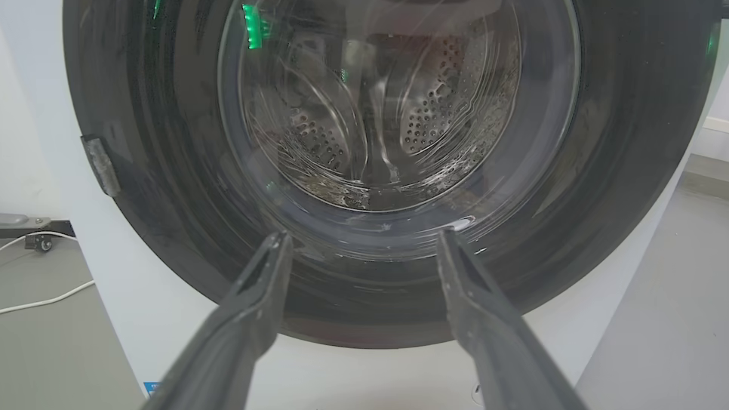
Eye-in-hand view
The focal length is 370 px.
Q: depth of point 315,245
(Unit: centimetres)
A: About 37.5 centimetres
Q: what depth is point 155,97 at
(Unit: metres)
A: About 0.283 metres
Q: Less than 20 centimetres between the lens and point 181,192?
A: Nope
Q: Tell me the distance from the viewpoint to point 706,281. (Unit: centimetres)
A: About 87.3 centimetres
